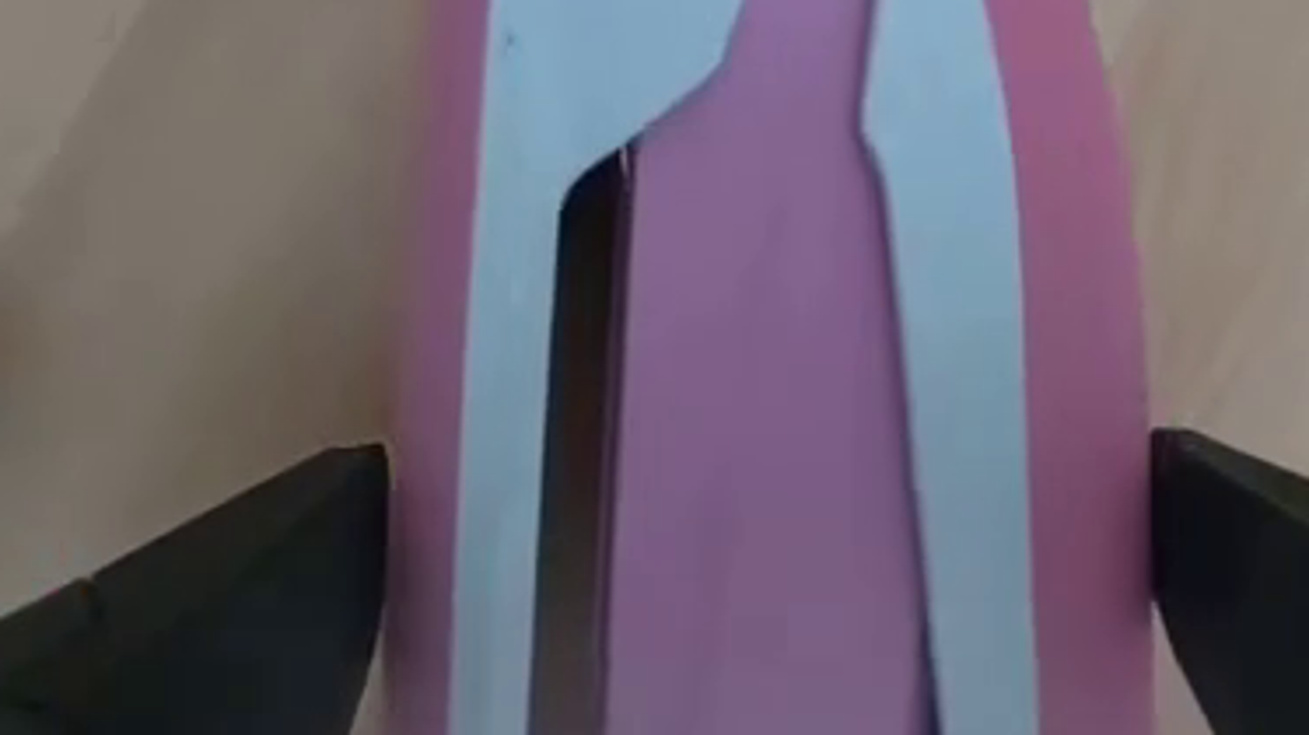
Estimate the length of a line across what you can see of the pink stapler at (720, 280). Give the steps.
Actual span ≈ 6.1 cm
Endpoints: (414, 280), (1135, 280)
Span in the image = 1135 − 414 = 721 px
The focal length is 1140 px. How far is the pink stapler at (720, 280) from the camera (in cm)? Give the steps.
Depth = focal length × actual span / span in the image = 1140 × 6.1 / 721 = 9.6 cm
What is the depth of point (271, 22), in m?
0.120
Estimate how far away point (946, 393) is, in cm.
9.4
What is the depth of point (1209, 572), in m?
0.093
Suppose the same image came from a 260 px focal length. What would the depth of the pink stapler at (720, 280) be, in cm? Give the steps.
Depth = focal length × actual span / span in the image = 260 × 6.1 / 721 = 2.2 cm
